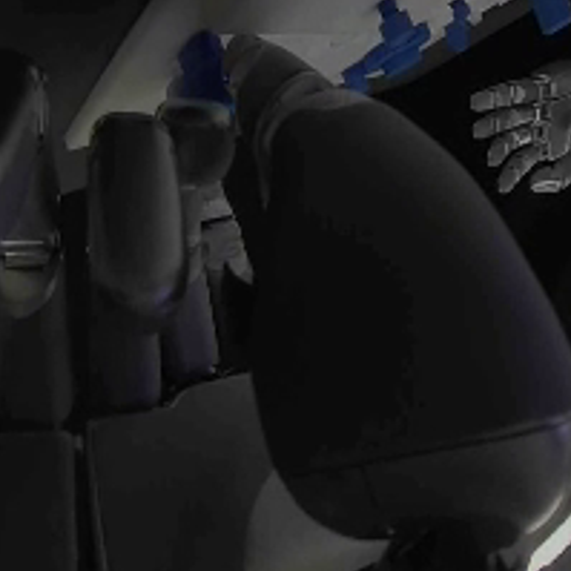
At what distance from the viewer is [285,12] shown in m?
0.10

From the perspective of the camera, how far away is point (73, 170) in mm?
215

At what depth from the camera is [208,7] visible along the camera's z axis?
0.09 m

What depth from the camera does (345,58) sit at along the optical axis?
26.2 centimetres

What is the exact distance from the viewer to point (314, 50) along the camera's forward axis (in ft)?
0.66

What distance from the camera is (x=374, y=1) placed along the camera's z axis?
12.6 cm

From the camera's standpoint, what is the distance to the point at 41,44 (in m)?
0.09

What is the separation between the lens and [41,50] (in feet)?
0.32
